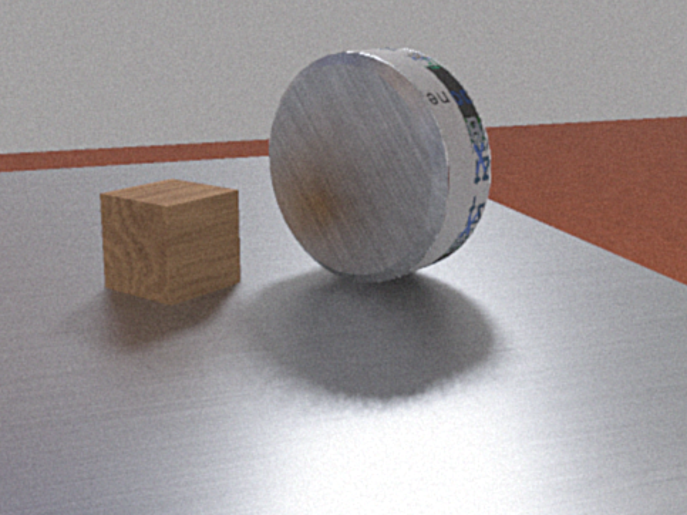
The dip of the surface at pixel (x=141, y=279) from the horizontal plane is 90°.
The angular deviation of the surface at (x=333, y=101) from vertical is 0°.
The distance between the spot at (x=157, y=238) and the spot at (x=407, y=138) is 9.3 cm.
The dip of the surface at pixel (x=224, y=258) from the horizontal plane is 90°.
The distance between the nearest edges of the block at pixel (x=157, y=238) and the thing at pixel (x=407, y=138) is 2.4 cm.
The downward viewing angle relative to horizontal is 15°.
